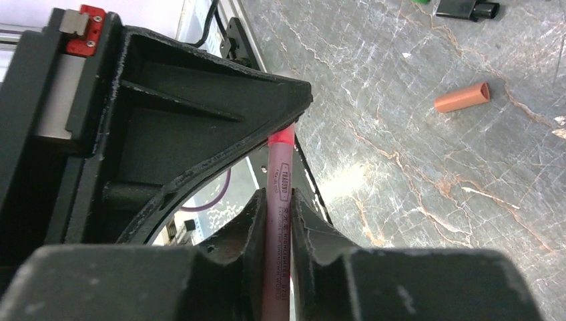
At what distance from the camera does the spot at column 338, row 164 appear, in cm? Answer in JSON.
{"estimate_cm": 30.2}
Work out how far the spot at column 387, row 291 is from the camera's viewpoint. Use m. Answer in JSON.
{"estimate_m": 0.031}
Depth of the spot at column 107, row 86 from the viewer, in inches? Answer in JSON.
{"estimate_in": 4.0}
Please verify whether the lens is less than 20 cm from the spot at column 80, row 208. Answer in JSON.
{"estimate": true}
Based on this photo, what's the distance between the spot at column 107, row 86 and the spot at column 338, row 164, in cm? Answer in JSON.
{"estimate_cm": 23.6}
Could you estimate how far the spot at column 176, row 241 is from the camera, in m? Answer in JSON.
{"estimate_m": 0.846}
